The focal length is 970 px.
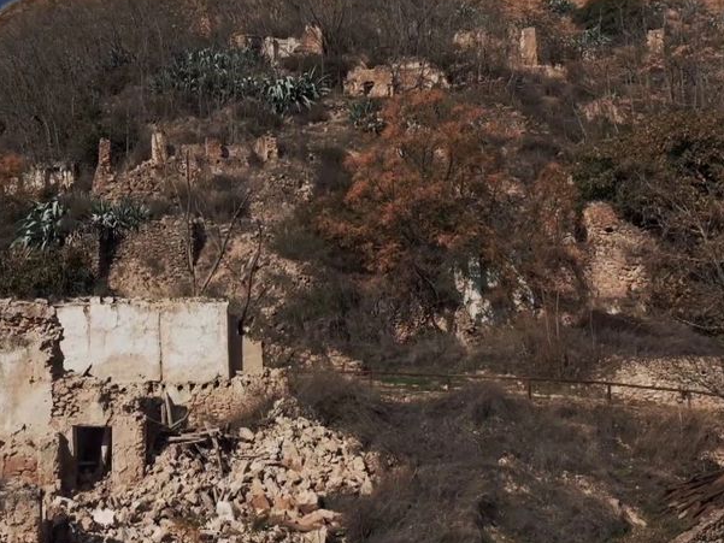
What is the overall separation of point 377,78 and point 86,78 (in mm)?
10317

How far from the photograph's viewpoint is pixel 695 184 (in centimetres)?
2253

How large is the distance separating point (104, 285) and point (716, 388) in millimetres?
14236

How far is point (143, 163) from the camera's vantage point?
93.7 feet

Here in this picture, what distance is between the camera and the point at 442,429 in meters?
14.4

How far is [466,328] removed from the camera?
2171 centimetres

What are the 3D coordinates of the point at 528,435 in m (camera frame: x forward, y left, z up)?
(14.81, -2.45, -2.43)

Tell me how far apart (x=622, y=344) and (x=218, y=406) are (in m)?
8.52

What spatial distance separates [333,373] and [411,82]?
19.2 meters

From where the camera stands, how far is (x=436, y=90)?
94.1 ft

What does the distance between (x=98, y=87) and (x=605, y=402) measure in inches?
913

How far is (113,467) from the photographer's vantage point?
12.4 metres

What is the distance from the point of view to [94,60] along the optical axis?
3470 centimetres

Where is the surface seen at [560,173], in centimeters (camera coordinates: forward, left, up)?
(2522, -500, 247)

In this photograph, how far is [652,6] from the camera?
42668 millimetres

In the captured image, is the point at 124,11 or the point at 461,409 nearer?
the point at 461,409

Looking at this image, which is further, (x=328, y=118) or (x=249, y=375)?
(x=328, y=118)

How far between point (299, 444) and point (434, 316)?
31.8ft

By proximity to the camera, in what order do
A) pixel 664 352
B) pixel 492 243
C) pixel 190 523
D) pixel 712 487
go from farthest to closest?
pixel 492 243 → pixel 664 352 → pixel 712 487 → pixel 190 523

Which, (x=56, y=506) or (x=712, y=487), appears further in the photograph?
(x=712, y=487)

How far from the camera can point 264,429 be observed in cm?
1364

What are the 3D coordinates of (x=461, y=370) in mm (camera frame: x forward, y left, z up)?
(19395, -1940, -1935)

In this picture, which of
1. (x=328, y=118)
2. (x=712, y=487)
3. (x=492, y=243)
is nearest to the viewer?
(x=712, y=487)
